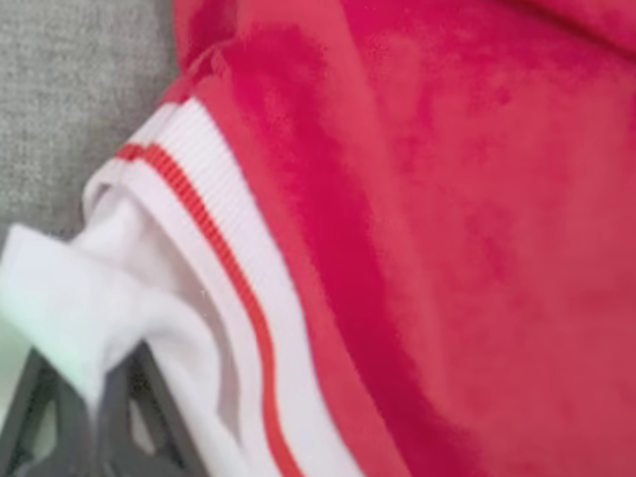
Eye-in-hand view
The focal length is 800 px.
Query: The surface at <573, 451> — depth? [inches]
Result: 6.1 inches.
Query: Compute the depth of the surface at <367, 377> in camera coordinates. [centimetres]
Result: 13.5 centimetres.
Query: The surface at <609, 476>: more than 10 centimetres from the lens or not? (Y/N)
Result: Y.
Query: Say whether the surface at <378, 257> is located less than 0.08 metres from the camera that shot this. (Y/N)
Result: N.
